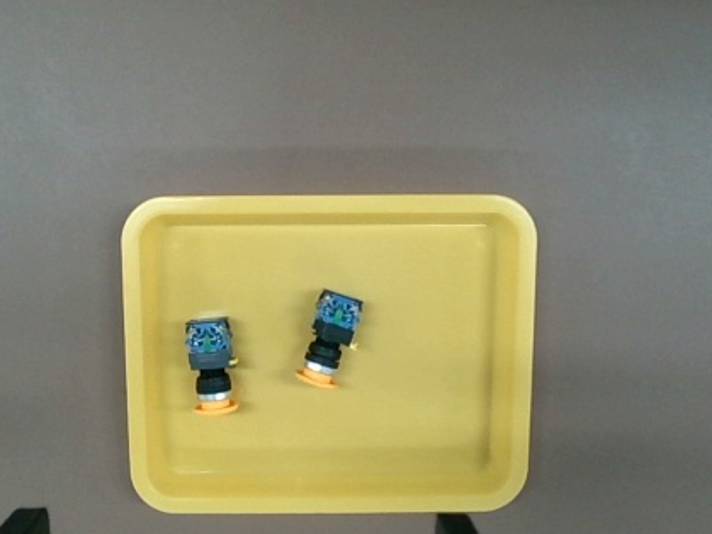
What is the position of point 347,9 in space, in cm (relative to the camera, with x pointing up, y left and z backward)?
(21.0, 0.8, -54.3)

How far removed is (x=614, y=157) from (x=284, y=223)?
281mm

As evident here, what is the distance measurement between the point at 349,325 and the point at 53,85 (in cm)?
31.4

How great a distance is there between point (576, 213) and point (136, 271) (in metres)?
0.369

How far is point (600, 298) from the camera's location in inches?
22.91

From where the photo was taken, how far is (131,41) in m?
0.529

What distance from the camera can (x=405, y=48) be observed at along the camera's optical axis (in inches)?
21.66

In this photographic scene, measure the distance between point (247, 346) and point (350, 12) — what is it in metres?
0.289

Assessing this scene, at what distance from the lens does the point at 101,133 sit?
20.96 inches

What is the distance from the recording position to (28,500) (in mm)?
551

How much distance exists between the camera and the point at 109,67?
0.529 m

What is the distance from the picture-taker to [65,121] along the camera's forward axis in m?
0.529

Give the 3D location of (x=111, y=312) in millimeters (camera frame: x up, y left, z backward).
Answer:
(-38, 210, -545)

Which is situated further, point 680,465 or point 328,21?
point 680,465

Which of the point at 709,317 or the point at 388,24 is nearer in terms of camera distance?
the point at 388,24

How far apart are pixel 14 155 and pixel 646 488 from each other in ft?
2.031

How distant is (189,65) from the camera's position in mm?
535

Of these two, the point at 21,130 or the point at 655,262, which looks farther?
the point at 655,262

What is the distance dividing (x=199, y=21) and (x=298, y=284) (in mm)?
231

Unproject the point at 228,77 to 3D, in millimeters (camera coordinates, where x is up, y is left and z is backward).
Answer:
(156, 106, -539)

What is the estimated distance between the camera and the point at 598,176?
0.573 m
